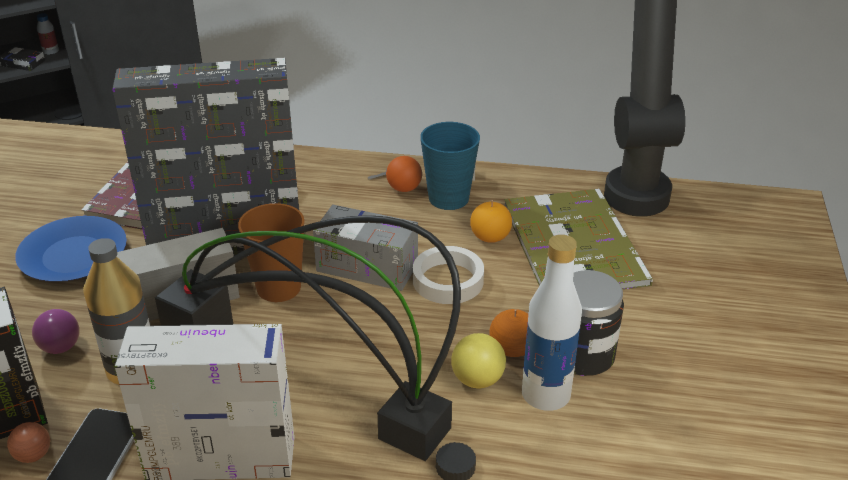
Quick one: depth of the ball @ (404, 173)? Roughly is fine. Say it as you would aloud. Answer: one hundred fifty-one centimetres
Quick check: width of the ball @ (404, 173)? Roughly is fine. Say it as you would aloud. Answer: five centimetres
Which is the more faraway one, the roll of tape @ (445, 291) or the bottle @ (553, 330)? Answer: the roll of tape
In this image, is the box @ (206, 143) narrower than 40 centimetres? Answer: yes
Tell me the distance between the bottle @ (553, 330) and the ball @ (404, 173). Roughly is fine. Say it as you would aloud. Answer: forty-nine centimetres
How far are the roll of tape @ (445, 291) and the box @ (206, 143) from each other? Roughly is fine. Say it as you would aloud. Answer: thirty-seven centimetres
What's the actual width across the bottle @ (553, 330)? Roughly is fine. Say it as you would aloud. Answer: six centimetres
